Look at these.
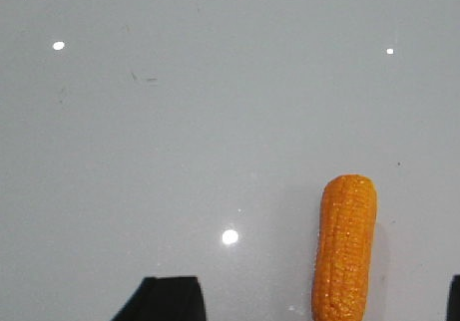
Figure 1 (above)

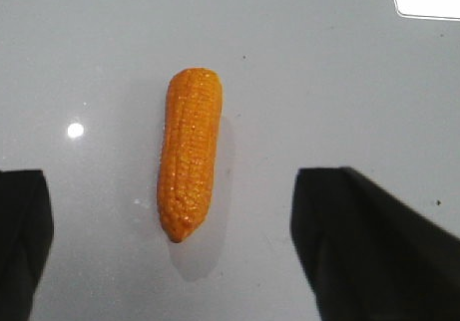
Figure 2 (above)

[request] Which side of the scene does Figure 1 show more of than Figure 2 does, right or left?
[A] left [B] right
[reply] A
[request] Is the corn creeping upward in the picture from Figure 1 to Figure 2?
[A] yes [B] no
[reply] A
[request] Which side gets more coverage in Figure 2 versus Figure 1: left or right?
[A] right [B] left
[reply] A
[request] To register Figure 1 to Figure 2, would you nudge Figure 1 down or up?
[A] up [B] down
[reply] A
